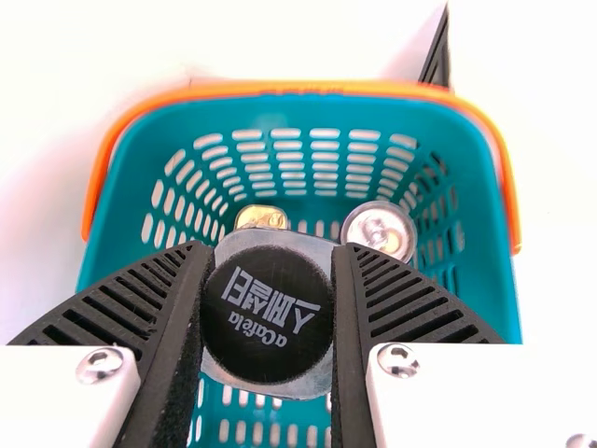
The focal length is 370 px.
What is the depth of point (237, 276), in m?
0.103
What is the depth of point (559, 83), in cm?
31.0
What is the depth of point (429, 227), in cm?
31.1
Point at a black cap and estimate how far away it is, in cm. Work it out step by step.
Location: (266, 313)
Endpoints: (266, 245), (266, 383)
Apparent size = 383 - 245 = 138 px
Actual size: about 3.7 cm
Distance from the camera = focal length * actual size / apparent size = 370 * 3.7 / 138 = 9.9 cm
